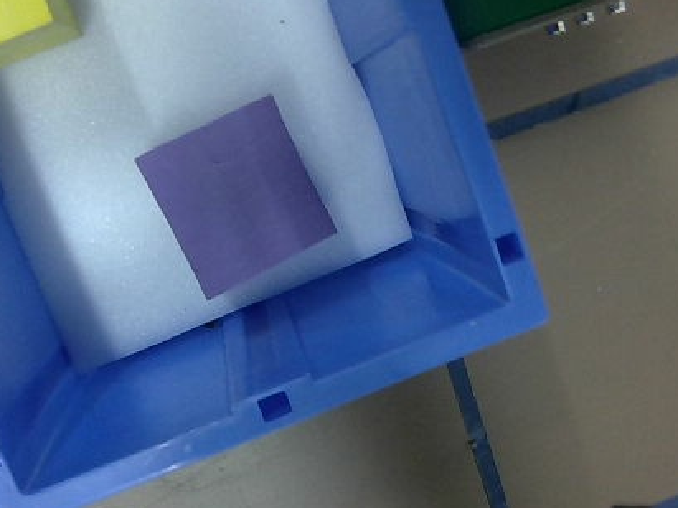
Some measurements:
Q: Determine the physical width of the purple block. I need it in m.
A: 0.059 m.
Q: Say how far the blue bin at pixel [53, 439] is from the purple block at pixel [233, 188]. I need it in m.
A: 0.121 m.
